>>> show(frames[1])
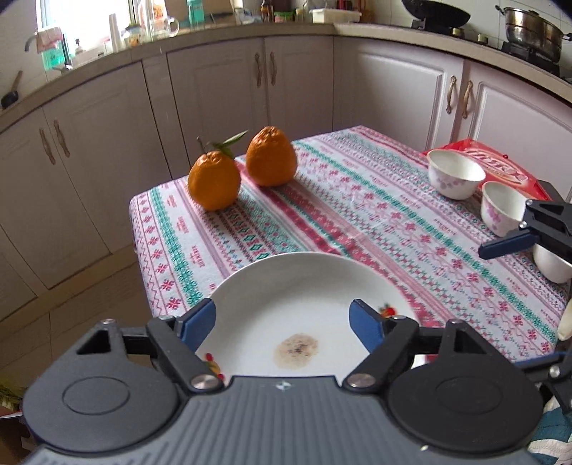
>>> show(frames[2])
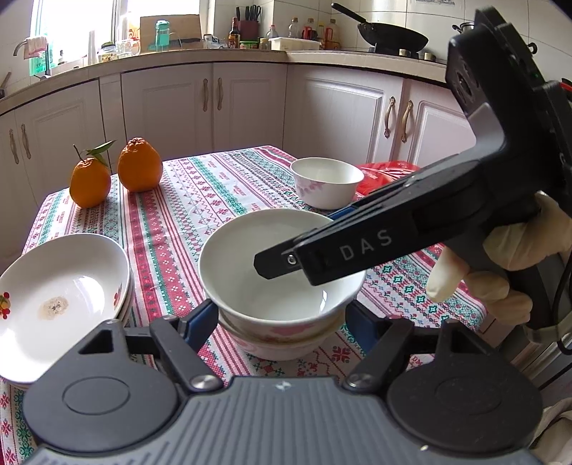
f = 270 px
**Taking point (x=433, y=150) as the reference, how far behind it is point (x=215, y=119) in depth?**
34.9 cm

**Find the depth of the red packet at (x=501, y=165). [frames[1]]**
51.1 cm

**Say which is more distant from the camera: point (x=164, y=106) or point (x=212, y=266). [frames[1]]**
point (x=164, y=106)

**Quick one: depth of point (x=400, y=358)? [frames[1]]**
7.0 cm

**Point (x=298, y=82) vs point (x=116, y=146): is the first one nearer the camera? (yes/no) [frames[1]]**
no

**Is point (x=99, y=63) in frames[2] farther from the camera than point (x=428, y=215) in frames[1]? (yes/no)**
yes

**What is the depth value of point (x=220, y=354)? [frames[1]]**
19.8 cm

